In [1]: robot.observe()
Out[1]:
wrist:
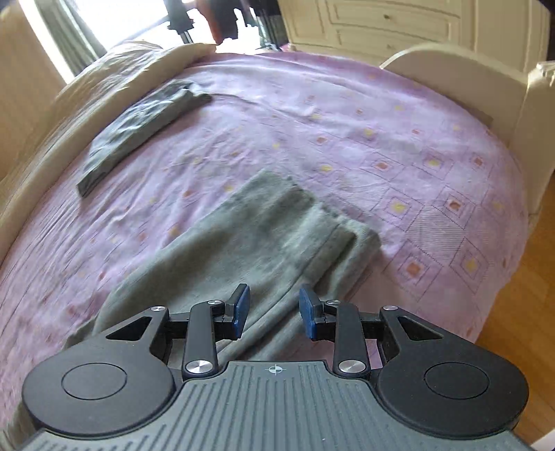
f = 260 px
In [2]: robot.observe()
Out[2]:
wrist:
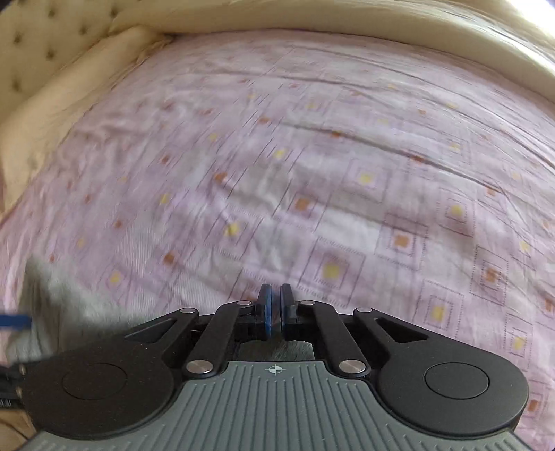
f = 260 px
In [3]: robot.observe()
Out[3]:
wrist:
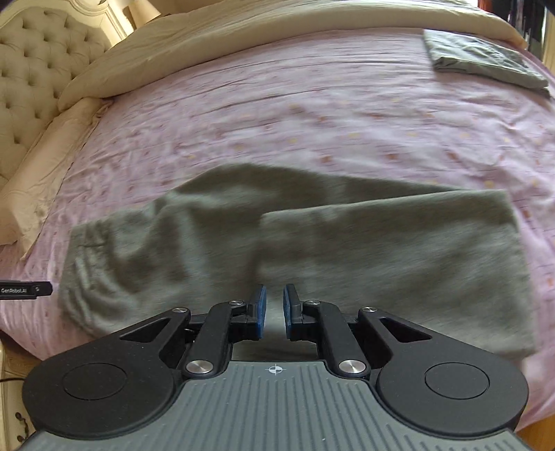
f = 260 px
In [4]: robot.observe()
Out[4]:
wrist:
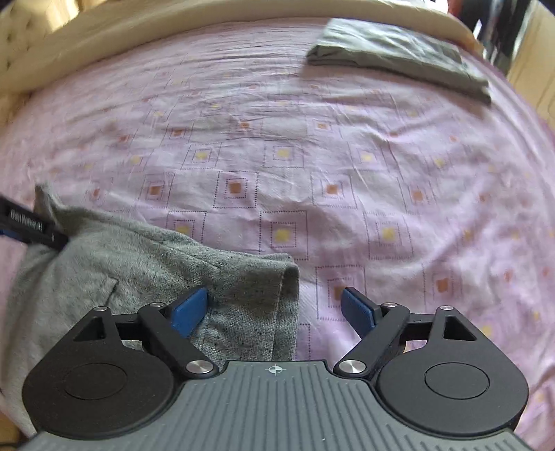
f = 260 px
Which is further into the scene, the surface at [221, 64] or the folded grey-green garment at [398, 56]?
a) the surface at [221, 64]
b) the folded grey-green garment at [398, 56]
a
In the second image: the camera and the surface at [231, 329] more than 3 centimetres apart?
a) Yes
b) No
a
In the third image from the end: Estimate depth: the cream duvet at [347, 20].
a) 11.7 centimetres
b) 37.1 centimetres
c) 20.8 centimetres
b
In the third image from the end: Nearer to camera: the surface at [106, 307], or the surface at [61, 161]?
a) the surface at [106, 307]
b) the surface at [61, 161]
a
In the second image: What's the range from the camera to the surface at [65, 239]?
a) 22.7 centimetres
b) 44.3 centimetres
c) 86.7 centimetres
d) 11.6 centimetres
a
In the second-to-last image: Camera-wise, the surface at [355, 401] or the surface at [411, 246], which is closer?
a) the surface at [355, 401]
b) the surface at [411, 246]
a
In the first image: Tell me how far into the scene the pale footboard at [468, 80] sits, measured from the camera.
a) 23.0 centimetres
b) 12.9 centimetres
a
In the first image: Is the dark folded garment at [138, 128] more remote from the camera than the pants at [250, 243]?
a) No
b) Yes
b
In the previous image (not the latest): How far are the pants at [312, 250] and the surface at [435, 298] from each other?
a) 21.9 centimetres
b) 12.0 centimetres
b
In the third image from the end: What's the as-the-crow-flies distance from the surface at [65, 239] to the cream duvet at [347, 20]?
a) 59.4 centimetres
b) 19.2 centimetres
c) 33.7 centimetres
a
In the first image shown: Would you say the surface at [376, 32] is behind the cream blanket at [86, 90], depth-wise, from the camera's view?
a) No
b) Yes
b
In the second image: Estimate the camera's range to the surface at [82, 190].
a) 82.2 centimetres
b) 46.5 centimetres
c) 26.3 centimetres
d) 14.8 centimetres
c
